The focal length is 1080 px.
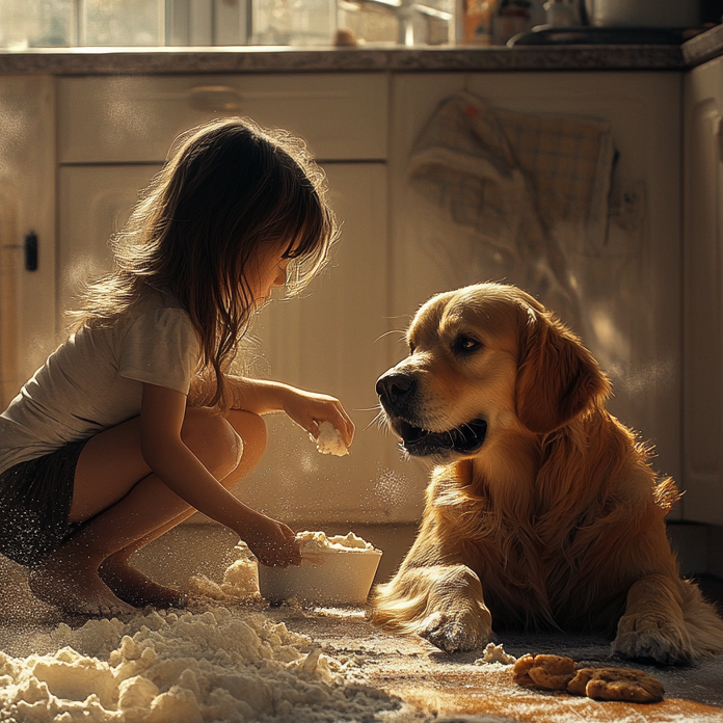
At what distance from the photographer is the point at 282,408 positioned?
7.01ft

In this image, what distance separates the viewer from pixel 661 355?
2591 mm

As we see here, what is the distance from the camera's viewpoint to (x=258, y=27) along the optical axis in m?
3.25

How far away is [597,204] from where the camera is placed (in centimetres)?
257

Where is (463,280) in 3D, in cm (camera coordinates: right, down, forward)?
(24, -19, 257)

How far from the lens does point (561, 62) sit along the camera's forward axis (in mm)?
2584

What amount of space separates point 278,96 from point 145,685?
1699 mm

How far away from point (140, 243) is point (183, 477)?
47 centimetres

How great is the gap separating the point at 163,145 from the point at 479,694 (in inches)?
65.0

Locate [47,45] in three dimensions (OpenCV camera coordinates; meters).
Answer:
(-0.94, -0.94, 3.22)

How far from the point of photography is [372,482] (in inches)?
101

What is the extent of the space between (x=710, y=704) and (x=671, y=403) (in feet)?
4.30

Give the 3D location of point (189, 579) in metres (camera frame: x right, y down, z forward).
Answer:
(-0.37, 0.47, 2.31)

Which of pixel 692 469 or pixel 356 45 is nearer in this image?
pixel 692 469

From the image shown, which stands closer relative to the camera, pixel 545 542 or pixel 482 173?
pixel 545 542

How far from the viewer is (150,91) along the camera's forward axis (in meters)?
2.59

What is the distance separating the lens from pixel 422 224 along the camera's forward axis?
2584mm

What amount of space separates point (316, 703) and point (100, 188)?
1652mm

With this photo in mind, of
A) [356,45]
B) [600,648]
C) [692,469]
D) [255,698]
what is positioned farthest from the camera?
[356,45]

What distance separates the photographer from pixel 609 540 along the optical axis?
1820 mm

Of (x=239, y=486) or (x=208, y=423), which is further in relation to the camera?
(x=239, y=486)

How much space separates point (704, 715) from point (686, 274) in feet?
4.88

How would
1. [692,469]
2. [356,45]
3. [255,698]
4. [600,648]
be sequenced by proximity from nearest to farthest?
[255,698], [600,648], [692,469], [356,45]
